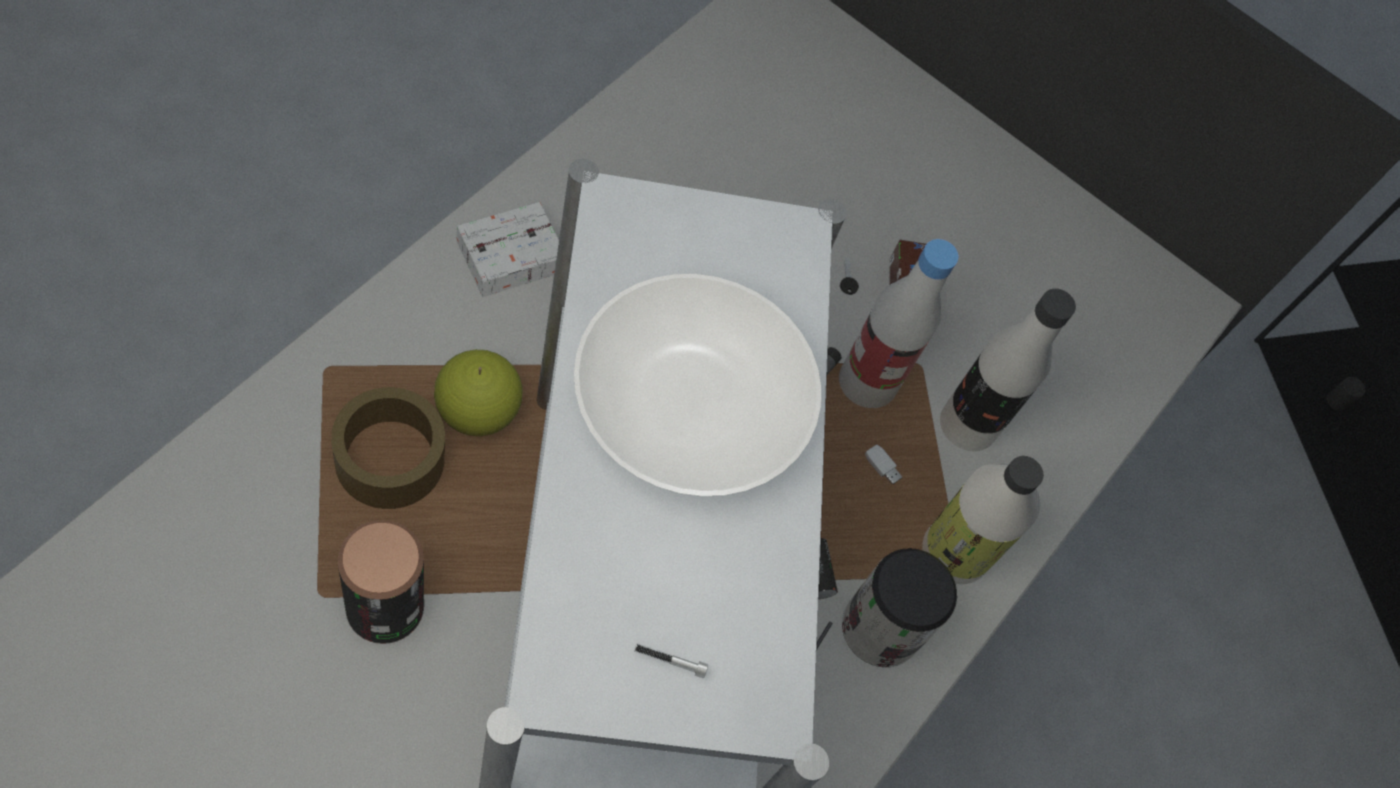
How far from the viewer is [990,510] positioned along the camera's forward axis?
3.971 feet

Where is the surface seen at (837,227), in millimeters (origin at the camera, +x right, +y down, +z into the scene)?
(101, -122, 1050)

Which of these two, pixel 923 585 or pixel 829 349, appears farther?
pixel 829 349

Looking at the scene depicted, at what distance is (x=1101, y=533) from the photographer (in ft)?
7.041

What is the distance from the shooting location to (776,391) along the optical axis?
956 mm

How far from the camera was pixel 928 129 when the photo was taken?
5.169 feet

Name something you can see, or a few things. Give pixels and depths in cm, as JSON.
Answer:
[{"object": "plug", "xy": [883, 464], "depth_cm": 136.3}]

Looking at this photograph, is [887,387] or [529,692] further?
[887,387]

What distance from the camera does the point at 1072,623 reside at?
2.070 m

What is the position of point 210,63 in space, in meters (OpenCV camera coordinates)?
(-0.778, -0.525, 2.272)

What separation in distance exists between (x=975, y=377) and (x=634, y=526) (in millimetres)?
511

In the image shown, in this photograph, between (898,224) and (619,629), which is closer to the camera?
(619,629)

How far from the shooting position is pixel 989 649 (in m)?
2.029

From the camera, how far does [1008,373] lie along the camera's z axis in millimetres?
1270

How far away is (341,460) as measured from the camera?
1.231m

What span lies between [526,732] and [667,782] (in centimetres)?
19.6

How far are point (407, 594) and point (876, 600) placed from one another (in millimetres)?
383

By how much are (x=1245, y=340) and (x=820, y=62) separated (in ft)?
3.667
